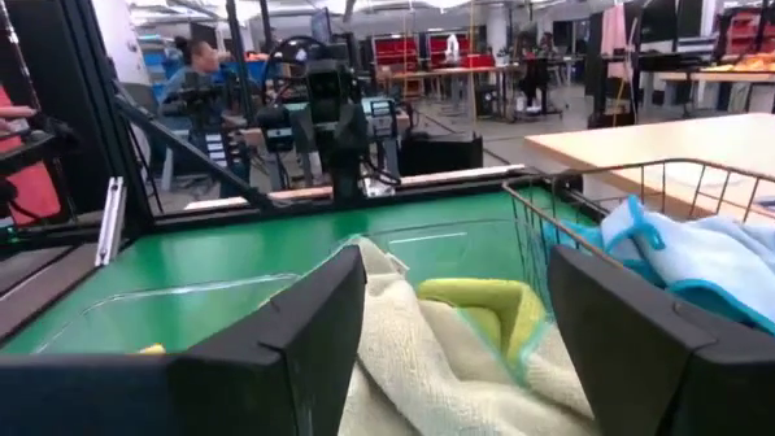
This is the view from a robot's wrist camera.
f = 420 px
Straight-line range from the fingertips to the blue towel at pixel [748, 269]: 229 millimetres.
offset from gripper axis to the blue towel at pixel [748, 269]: Right 185 millimetres, down 66 millimetres.
